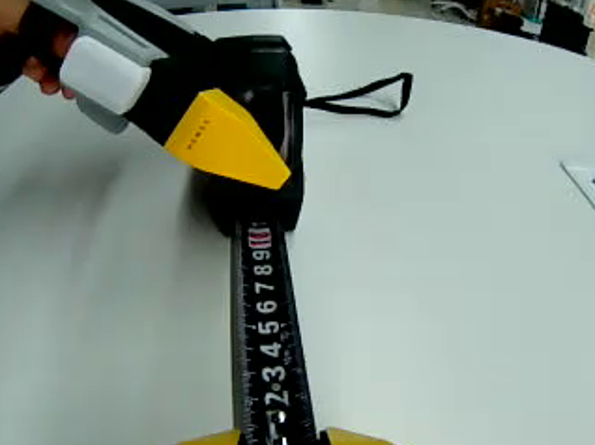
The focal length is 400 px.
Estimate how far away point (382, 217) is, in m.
0.209
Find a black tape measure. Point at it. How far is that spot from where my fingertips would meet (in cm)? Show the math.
Where the fingertips would meet: at (299, 423), depth ~ 12.5 cm
Black tape measure: at (274, 410), depth ~ 11.8 cm
Ahead = object depth - fingertip depth = 11.8 - 12.5 = -0.7 cm
Right of the fingertips ~ -0.8 cm
Down from the fingertips ~ -0.9 cm
Distance = sqrt(ahead**2 + right**2 + down**2) = sqrt((-0.7)**2 + (-0.8)**2 + (-0.9)**2) = 1.4 cm
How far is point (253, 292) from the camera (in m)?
0.155
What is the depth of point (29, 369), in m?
0.140
